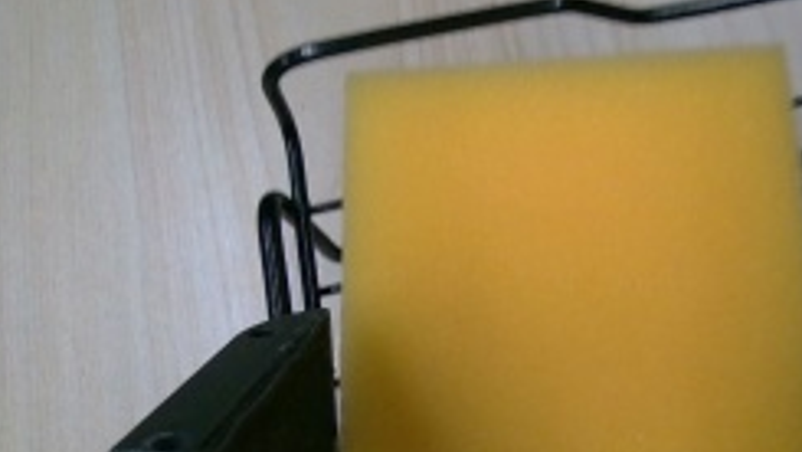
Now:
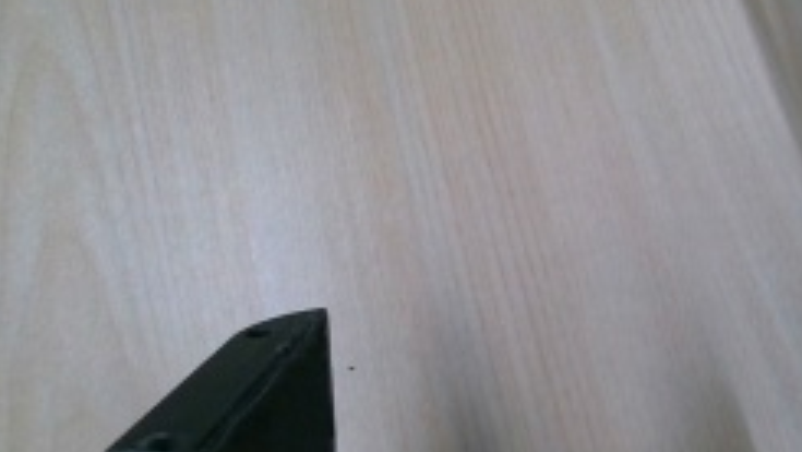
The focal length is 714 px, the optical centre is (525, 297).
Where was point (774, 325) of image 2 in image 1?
out of view
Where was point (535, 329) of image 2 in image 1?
out of view
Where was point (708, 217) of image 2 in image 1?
out of view
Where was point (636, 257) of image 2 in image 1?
out of view
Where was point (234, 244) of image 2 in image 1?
out of view
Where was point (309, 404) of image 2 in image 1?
on the gripper
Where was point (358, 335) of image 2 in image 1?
out of view
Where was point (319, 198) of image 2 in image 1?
out of view
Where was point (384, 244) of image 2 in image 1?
out of view
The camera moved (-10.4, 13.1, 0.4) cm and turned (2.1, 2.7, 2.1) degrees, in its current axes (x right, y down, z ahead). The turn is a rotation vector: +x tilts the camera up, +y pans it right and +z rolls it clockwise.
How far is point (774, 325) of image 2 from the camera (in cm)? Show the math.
Match in image 1: out of view, so can't triangulate
Estimated depth ≈ 13.6 cm
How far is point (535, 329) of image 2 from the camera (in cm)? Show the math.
Match in image 1: out of view, so can't triangulate
Estimated depth ≈ 13.6 cm
